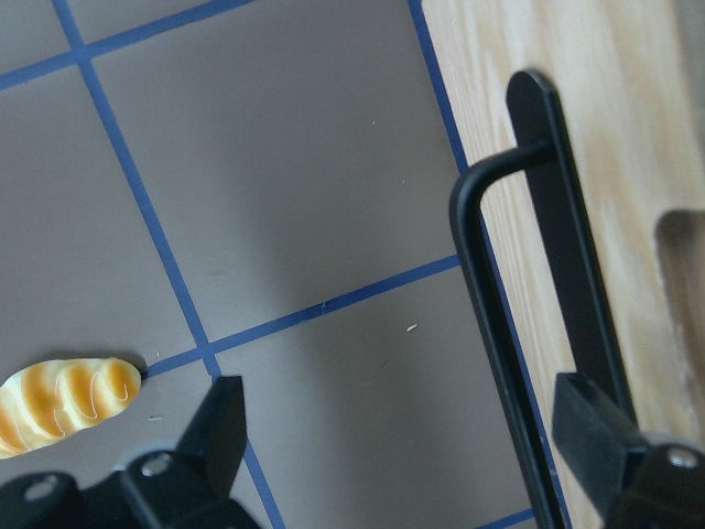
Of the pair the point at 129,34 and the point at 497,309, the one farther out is the point at 129,34.
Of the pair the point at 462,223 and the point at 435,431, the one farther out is the point at 435,431.
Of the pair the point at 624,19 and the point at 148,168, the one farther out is the point at 148,168.
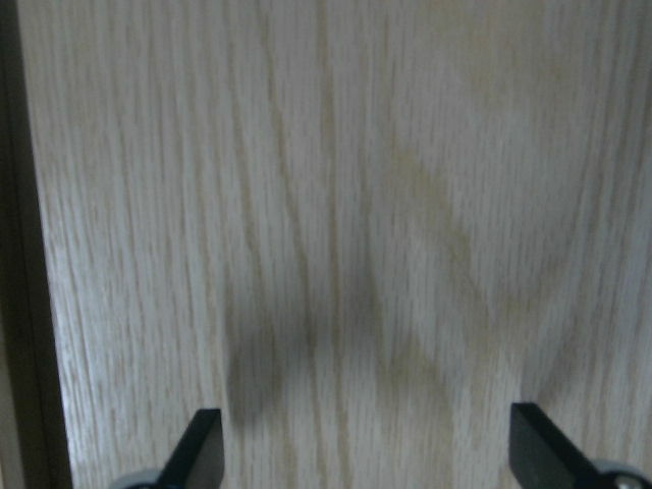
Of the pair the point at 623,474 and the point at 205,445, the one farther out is the point at 205,445.
